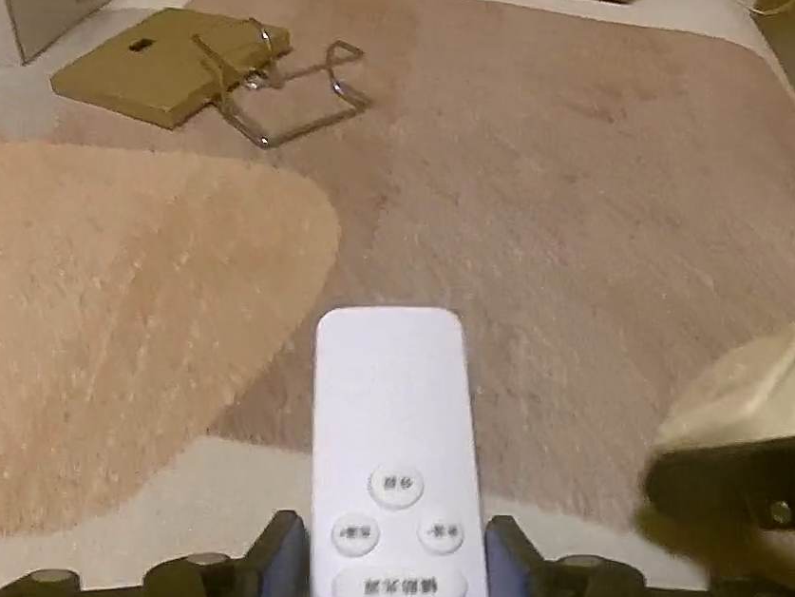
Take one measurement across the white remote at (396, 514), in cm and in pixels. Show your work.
True size ~ 3.6 cm
Edge pixels: (312, 514), (480, 514)
Size in the image = 480 - 312 = 168 px
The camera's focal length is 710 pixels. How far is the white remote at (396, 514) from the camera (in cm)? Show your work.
Depth = focal length * true size / size in the image = 710 * 3.6 / 168 = 15.2 cm
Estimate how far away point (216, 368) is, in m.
0.20
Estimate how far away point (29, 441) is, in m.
0.18
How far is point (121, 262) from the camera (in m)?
0.23
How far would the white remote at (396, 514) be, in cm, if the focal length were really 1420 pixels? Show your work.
Depth = focal length * true size / size in the image = 1420 * 3.6 / 168 = 30.4 cm
